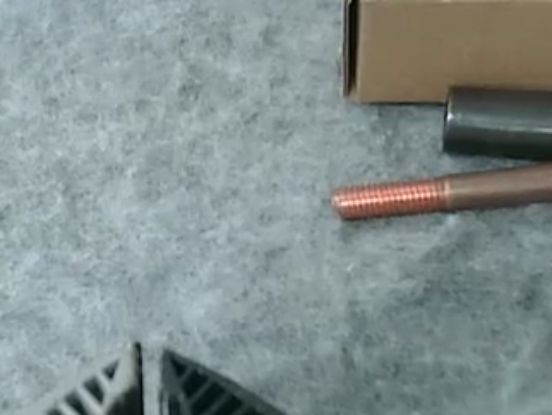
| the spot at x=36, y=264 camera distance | 21 cm |
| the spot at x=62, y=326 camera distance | 20 cm |
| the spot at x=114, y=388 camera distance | 11 cm |
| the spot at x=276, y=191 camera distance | 21 cm |
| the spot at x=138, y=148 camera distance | 22 cm |
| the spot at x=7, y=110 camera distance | 23 cm |
